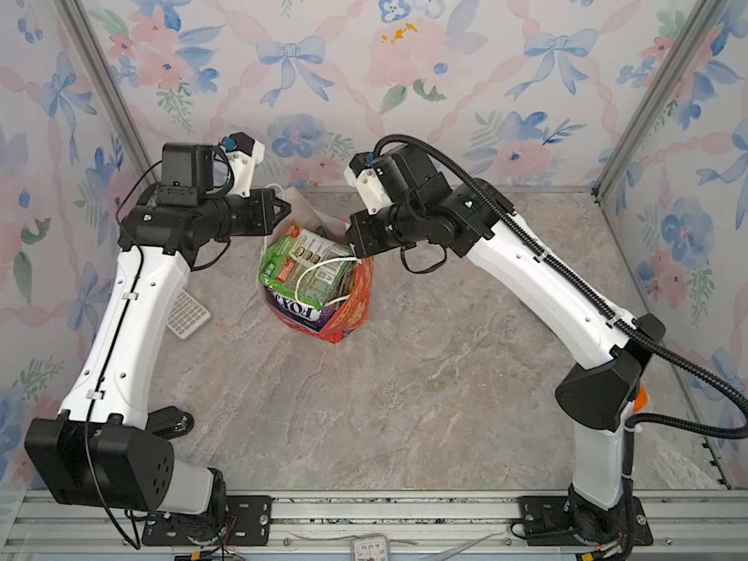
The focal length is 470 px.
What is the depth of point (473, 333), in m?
0.974
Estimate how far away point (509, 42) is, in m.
0.966
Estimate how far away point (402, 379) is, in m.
0.908
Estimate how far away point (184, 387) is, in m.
0.899
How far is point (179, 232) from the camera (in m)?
0.504
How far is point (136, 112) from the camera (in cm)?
108.4
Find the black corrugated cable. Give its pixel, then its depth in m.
(505, 199), 0.535 m
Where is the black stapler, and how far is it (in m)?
(170, 422), 0.806 m
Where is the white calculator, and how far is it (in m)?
(188, 315), 0.982 m
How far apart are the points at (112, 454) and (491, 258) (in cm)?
40.8
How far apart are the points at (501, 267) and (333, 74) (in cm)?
66.9
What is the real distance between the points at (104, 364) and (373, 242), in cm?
36.6
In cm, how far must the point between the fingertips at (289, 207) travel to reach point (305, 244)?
7.3
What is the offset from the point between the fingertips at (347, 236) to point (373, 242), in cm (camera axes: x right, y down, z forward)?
3.8, 0.9, -9.5
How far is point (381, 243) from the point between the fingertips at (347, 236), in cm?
10.7
